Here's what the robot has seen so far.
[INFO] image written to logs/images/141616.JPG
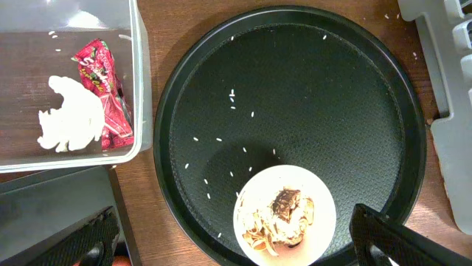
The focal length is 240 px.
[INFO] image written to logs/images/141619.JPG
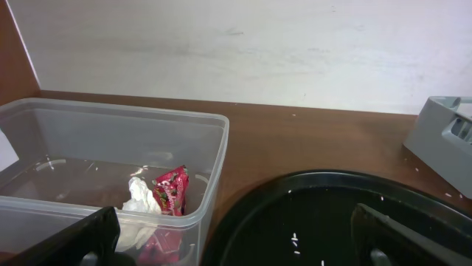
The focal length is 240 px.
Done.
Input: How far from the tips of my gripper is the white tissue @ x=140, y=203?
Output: Around 22.0 centimetres
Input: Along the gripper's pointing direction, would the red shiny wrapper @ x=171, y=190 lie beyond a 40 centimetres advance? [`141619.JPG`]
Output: Nope
